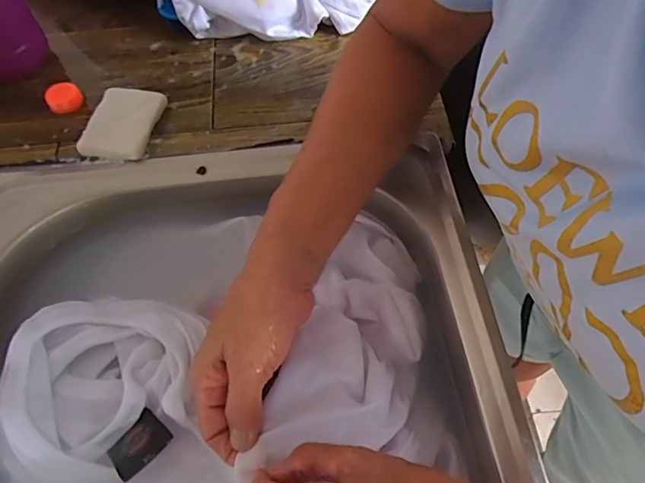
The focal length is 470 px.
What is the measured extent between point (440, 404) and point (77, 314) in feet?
0.936

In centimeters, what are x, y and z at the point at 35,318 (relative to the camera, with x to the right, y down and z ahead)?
(-21.8, 5.9, 35.8)

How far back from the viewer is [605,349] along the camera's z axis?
0.706 ft

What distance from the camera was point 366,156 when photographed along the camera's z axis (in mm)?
322

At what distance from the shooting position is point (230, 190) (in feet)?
1.379

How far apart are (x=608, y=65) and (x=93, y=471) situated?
364 mm

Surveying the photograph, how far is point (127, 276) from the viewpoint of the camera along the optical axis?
391 mm

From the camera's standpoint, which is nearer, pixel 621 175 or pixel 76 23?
pixel 621 175

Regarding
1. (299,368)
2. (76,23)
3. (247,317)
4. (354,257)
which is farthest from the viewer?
(76,23)

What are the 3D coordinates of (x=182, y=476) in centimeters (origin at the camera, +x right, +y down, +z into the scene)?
(-9.2, 15.6, 31.2)

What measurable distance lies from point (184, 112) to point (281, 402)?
0.954 ft

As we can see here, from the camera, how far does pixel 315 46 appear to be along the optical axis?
50.0 centimetres

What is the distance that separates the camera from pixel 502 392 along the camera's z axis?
0.301m

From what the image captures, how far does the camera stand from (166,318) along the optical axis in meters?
0.364

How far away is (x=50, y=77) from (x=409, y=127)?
368 millimetres

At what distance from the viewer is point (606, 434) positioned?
1.420 ft

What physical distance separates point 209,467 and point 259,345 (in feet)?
0.352

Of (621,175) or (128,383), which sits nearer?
(621,175)

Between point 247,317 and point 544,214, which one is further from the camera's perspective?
point 247,317

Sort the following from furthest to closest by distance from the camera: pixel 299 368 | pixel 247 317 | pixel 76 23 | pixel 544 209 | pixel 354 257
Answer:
pixel 76 23 → pixel 354 257 → pixel 299 368 → pixel 247 317 → pixel 544 209

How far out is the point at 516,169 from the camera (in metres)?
0.226

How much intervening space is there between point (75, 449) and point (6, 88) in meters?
0.364

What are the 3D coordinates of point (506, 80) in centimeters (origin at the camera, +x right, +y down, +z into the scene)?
(8.3, -7.3, 21.3)
